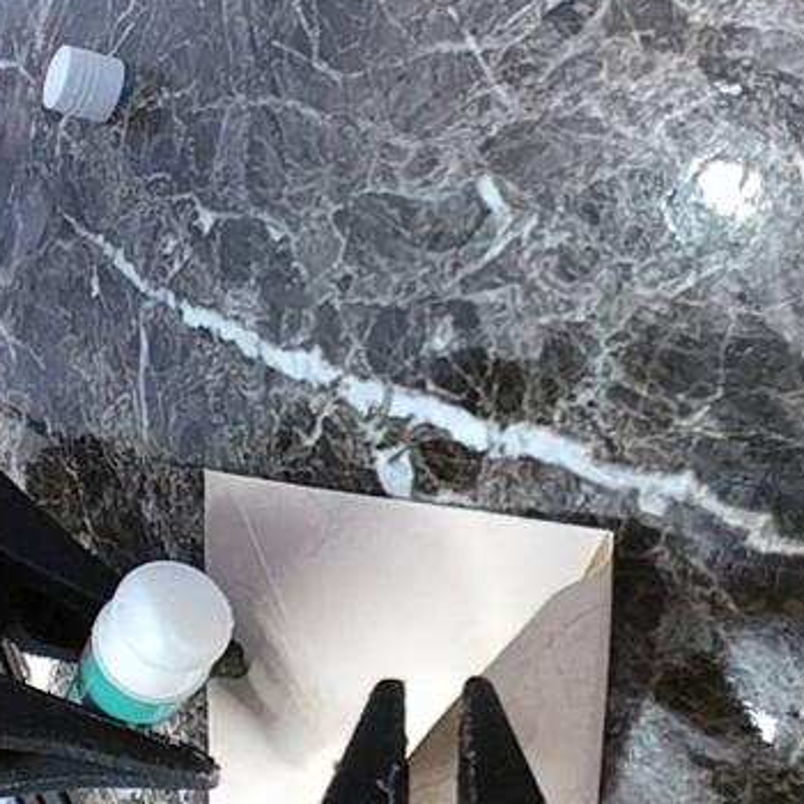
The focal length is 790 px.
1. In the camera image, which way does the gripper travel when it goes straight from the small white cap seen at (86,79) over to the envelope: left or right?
right
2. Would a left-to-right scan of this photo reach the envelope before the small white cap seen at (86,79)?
no
